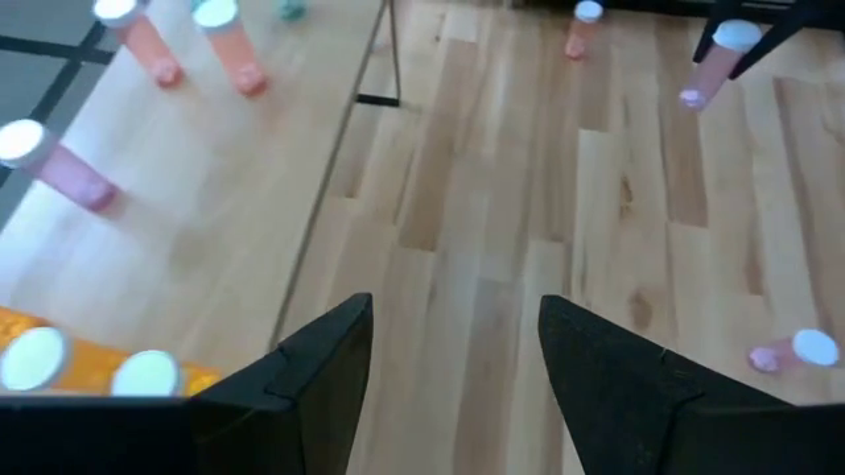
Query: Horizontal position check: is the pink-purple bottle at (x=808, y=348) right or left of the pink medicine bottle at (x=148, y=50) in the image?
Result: right
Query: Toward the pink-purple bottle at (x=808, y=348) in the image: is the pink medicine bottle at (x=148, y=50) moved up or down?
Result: down
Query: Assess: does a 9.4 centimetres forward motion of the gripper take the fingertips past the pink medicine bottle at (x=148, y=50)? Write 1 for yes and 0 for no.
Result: 0
